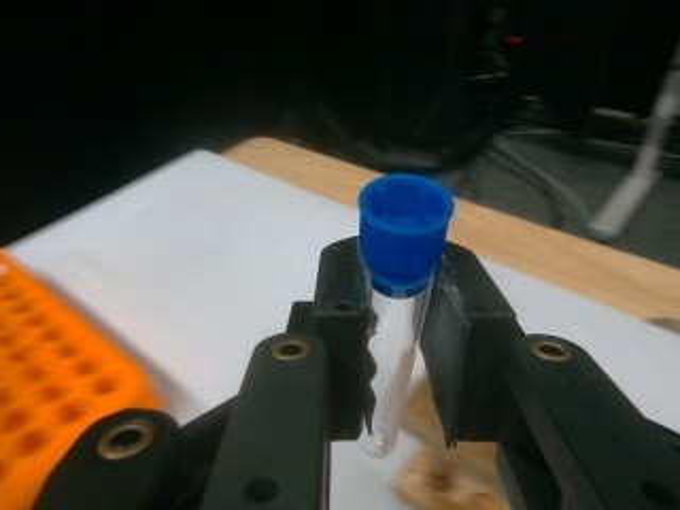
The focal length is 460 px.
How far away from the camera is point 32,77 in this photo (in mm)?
939

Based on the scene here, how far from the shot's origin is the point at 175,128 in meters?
1.286

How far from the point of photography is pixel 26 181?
98.2 centimetres

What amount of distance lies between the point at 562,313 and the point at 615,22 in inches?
53.28

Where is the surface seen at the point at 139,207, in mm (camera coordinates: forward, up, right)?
(516, 53, -223)

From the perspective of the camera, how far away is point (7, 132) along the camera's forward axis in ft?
3.043

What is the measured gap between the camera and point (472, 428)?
81 millimetres

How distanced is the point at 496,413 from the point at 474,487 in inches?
7.33

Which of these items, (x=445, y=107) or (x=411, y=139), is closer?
(x=445, y=107)

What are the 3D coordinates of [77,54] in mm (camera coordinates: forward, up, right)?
(1003, 435, -568)

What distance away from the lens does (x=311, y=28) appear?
1.488m

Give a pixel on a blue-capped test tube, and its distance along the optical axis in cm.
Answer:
[398,309], 8.8 cm

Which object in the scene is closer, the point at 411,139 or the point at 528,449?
the point at 528,449

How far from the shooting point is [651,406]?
27.5 cm

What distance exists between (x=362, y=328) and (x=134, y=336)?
0.335 metres

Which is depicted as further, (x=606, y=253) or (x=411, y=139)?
(x=411, y=139)

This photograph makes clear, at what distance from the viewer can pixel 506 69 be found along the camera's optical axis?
1763mm

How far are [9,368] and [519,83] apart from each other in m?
2.022
